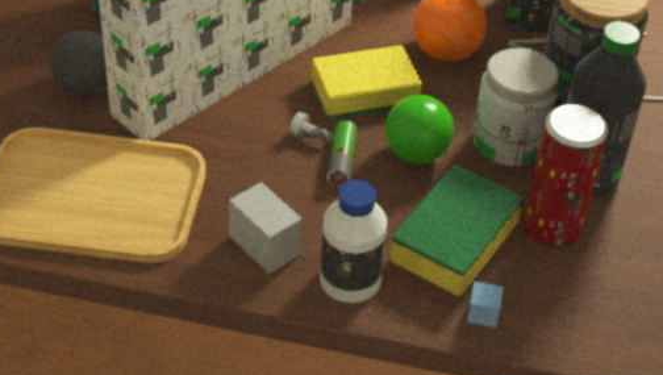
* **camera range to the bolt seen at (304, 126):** 1.21m
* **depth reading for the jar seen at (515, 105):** 1.15m
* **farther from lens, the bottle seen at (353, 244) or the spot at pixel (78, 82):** the spot at pixel (78, 82)
